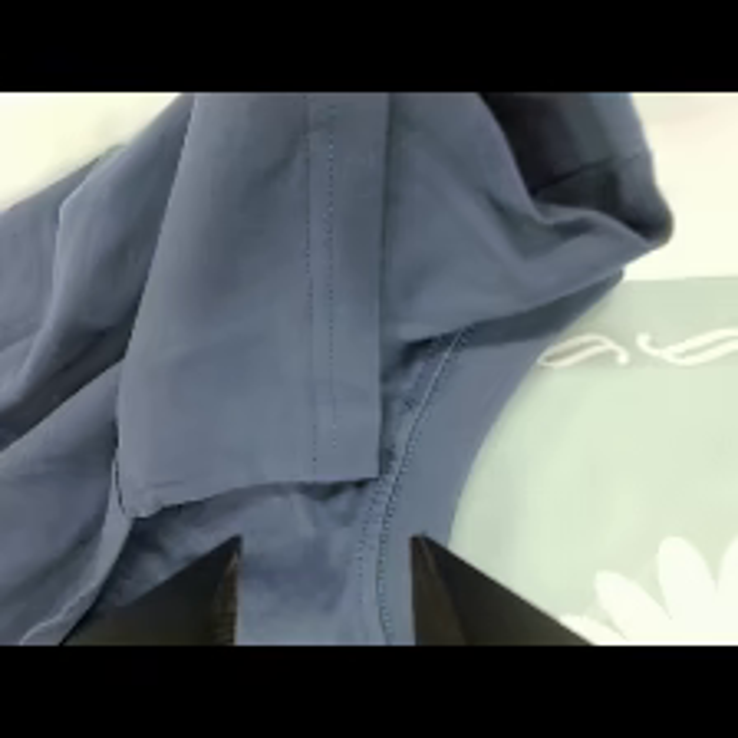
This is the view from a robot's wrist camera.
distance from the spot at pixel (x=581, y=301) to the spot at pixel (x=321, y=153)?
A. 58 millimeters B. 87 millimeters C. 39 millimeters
B. 87 millimeters

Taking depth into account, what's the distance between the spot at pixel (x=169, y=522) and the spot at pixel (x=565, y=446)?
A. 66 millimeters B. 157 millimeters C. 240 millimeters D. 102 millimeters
B. 157 millimeters

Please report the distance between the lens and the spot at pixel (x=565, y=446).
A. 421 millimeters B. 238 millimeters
B. 238 millimeters

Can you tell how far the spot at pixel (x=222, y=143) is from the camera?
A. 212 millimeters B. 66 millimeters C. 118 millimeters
A. 212 millimeters

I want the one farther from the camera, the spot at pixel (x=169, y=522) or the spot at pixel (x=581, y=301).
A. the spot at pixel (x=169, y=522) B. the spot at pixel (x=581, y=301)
A. the spot at pixel (x=169, y=522)

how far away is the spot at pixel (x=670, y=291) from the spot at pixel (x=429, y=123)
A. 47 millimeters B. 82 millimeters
B. 82 millimeters

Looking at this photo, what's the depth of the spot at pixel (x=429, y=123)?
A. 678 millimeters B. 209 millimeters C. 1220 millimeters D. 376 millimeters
B. 209 millimeters

